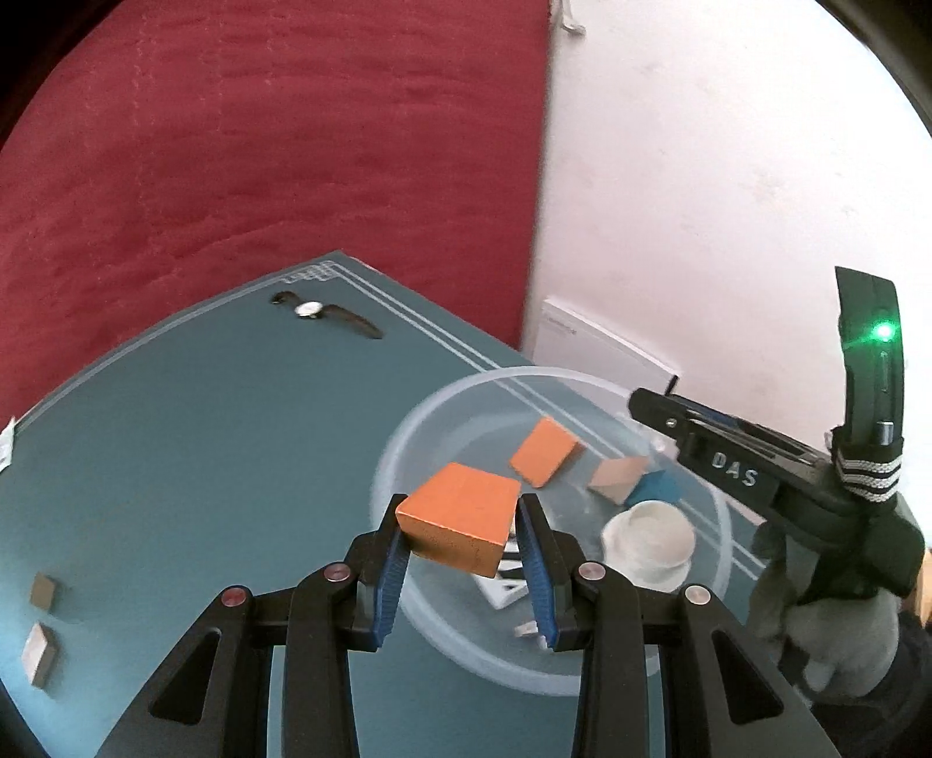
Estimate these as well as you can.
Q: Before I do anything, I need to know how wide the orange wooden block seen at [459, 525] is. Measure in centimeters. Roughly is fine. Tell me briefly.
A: The real width of the orange wooden block seen at [459, 525] is roughly 3 centimeters.
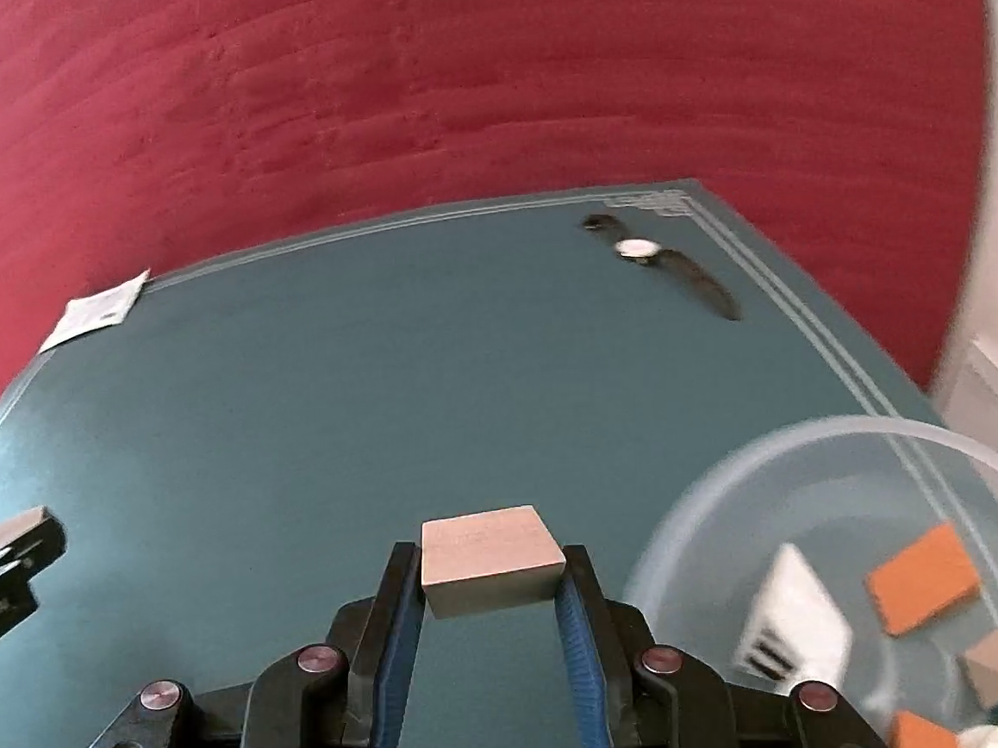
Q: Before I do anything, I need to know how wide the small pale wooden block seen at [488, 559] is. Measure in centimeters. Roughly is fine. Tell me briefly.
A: The real width of the small pale wooden block seen at [488, 559] is roughly 3 centimeters.
